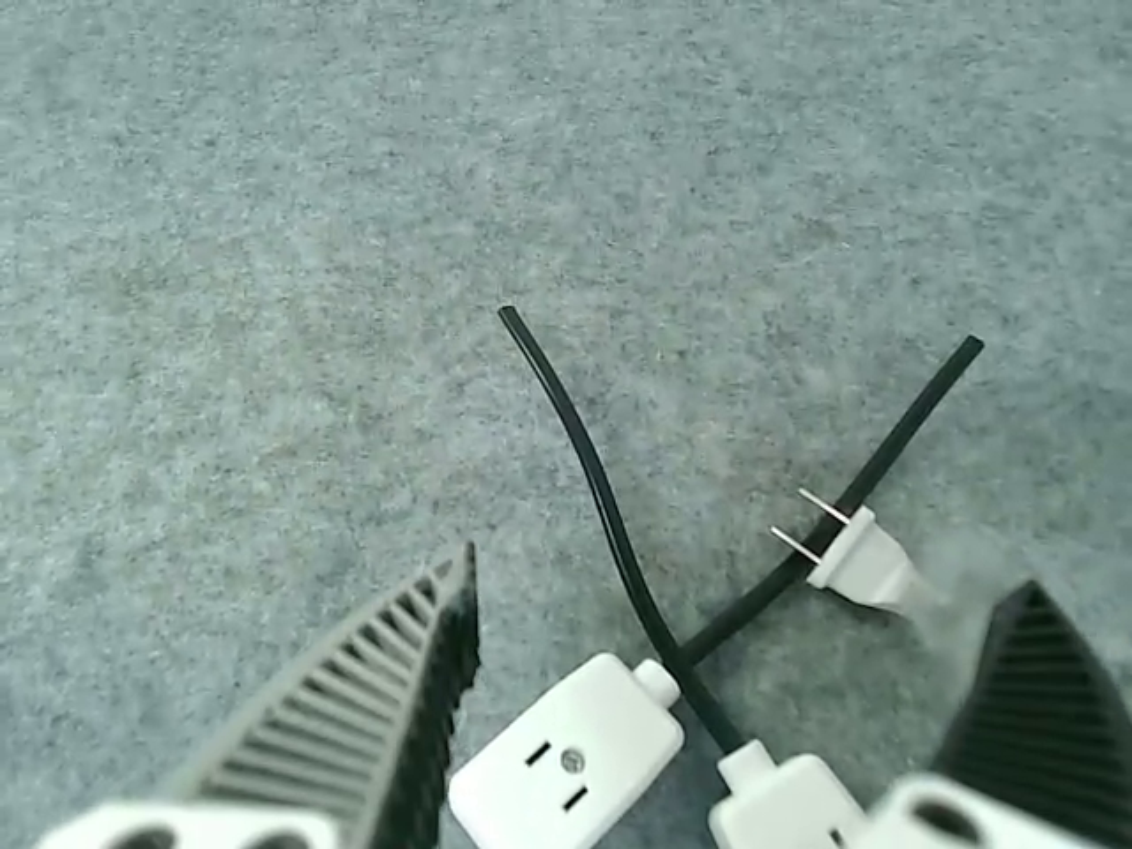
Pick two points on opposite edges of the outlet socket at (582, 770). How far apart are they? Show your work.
Physical size ≈ 3.0 cm
Opposite edges: (528, 709), (622, 815)
Size in pixels = √((622 - 528)² + (815 - 709)²) = 142 px
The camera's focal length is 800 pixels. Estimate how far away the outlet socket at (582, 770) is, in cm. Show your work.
Depth = focal length · physical size / size in pixels = 800 · 3.0 / 142 = 16.9 cm
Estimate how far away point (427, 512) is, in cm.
22.7
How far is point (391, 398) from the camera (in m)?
0.244
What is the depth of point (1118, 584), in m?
0.211
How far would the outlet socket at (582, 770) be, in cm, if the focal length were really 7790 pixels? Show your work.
Depth = focal length · physical size / size in pixels = 7790 · 3.0 / 142 = 164.6 cm
